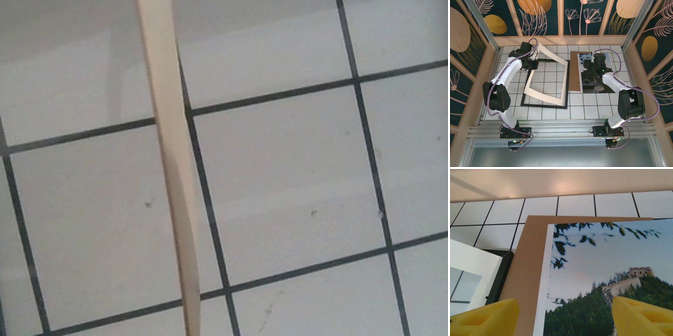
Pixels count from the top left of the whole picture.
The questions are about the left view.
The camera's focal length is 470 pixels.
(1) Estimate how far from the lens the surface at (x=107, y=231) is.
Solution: 243 mm
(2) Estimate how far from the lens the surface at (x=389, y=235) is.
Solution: 277 mm
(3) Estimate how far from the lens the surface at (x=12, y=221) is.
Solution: 233 mm
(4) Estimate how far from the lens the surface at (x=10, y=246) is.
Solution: 232 mm
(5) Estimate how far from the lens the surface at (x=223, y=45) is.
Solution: 262 mm
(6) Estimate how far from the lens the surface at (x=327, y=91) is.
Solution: 274 mm
